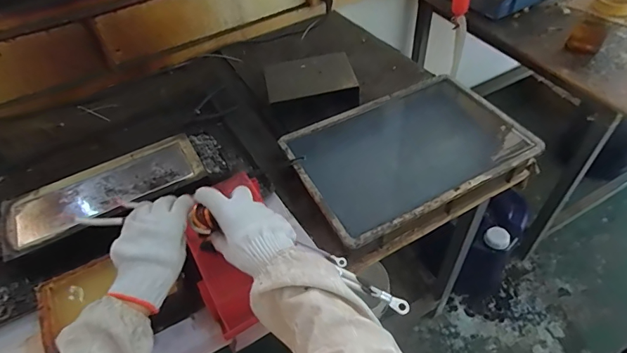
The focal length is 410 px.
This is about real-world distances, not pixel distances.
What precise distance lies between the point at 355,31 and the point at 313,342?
3.473 feet

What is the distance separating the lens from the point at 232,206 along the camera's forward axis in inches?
20.09

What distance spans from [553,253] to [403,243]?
114.7 cm

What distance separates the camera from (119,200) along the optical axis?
0.737 m

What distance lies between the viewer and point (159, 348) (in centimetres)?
63.4

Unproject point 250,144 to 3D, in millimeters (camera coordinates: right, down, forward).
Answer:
(-143, -72, 928)

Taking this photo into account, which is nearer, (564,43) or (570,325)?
(564,43)

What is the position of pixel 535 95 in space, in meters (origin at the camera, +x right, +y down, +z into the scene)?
(1.188, -0.434, 2.187)

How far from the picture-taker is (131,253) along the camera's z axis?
495mm

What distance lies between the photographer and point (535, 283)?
152.2cm

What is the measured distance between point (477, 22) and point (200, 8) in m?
0.830

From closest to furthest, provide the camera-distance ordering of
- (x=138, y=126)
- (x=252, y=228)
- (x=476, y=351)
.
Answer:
(x=252, y=228), (x=138, y=126), (x=476, y=351)

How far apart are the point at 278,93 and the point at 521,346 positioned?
1.170 m

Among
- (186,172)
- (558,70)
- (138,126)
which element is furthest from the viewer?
(558,70)

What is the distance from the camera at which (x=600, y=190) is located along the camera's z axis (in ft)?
5.263

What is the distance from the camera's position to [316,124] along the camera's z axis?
2.838ft

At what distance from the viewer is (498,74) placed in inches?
81.96

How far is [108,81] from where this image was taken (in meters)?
1.131

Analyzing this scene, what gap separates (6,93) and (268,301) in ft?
3.344

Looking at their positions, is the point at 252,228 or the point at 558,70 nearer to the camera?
the point at 252,228

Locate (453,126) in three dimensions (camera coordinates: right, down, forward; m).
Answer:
(0.304, -0.108, 0.893)

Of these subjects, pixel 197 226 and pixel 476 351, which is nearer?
pixel 197 226

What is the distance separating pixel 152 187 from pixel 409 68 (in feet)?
2.412
